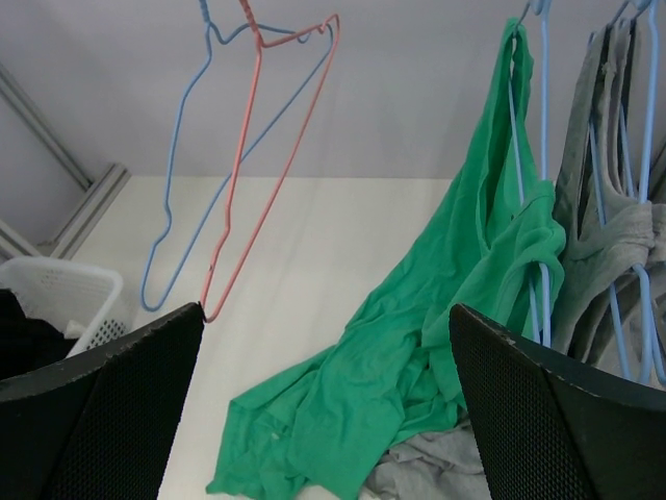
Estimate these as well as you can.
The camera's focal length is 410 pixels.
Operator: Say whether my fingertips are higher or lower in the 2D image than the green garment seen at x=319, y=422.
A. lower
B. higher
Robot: B.
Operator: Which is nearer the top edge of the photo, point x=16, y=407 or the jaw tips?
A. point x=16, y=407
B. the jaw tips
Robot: B.
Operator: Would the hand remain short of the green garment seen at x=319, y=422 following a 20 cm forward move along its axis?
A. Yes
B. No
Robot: B.
